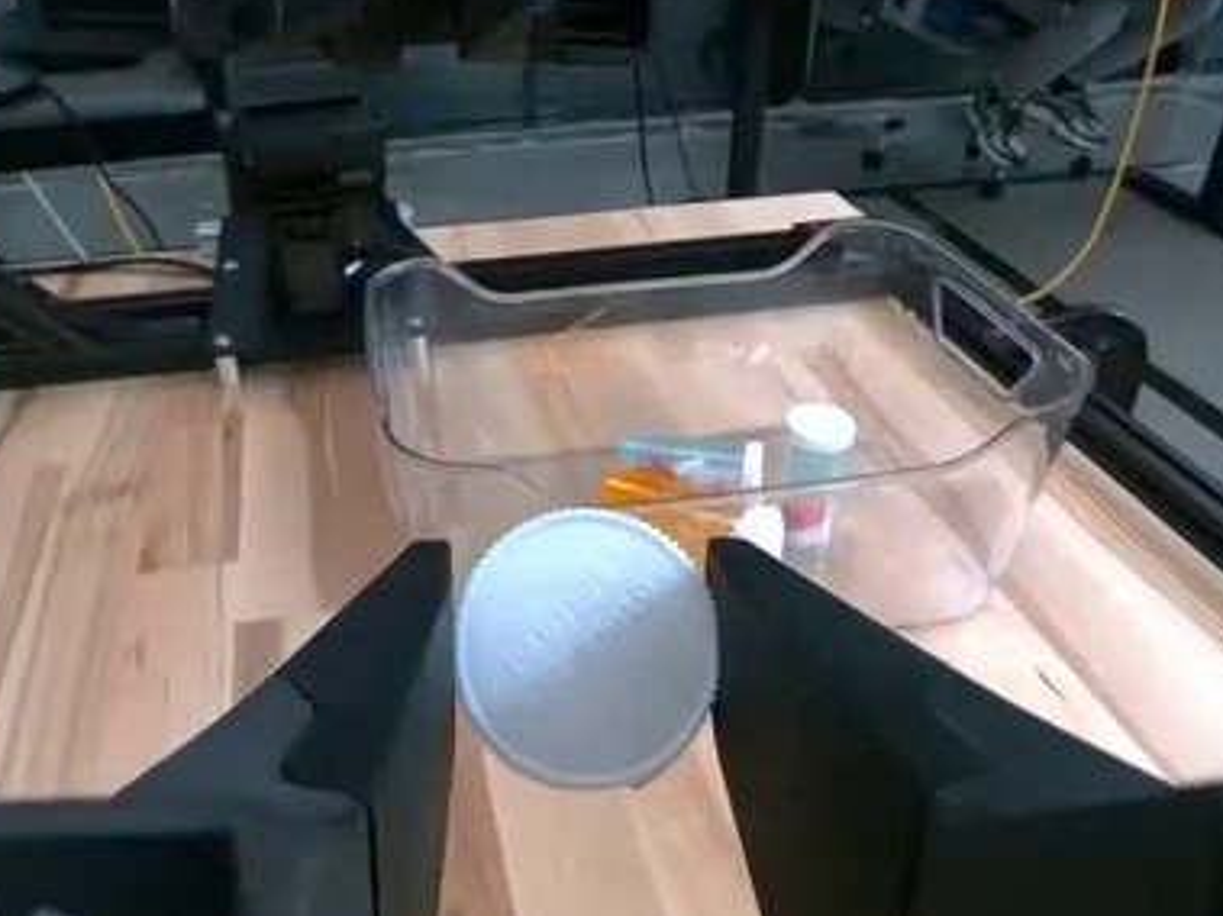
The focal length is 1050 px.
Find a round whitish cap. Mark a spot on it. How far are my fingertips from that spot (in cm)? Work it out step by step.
Where the fingertips would meet: pixel (594, 583), depth ≈ 10.9 cm
Round whitish cap: pixel (588, 611), depth ≈ 9.3 cm
Forward = object depth − fingertip depth = 9.3 − 10.9 = -1.6 cm
Right of the fingertips ≈ -0.2 cm
Down from the fingertips ≈ 0.0 cm
Straight-line distance = √(forward² + right² + down²) = √((-1.6)² + (-0.2)² + 0.0²) = 1.6 cm
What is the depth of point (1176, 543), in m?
0.43
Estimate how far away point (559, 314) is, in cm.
60.5
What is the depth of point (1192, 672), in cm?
37.4
